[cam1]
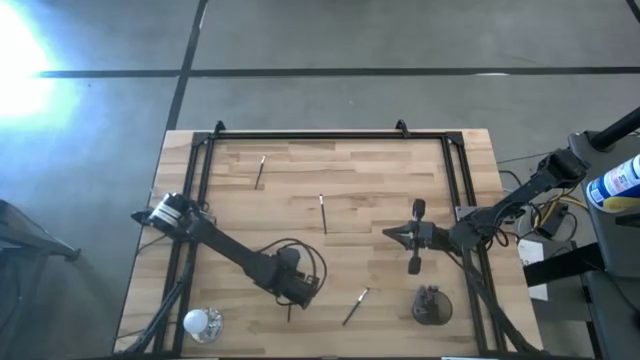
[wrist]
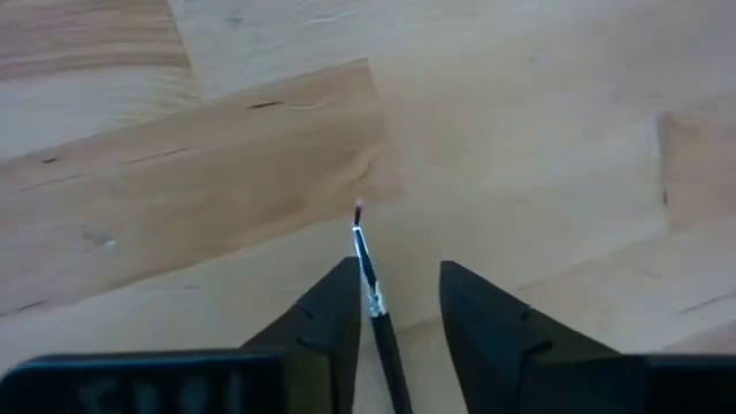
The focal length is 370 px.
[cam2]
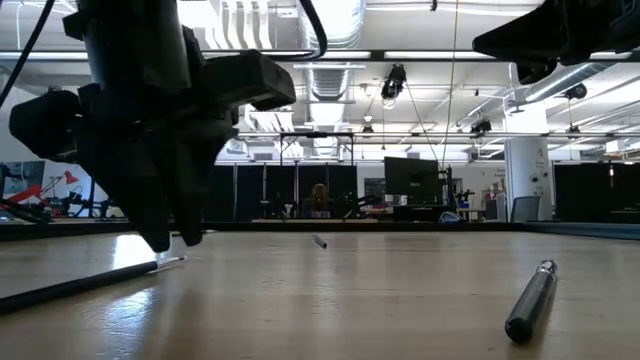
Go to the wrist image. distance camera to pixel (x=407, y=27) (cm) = 10.9
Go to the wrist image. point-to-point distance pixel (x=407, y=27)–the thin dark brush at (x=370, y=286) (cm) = 8.0
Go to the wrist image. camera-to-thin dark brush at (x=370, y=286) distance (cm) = 12.0
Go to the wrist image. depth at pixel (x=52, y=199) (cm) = 10.1
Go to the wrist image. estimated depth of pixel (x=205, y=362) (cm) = 3.5
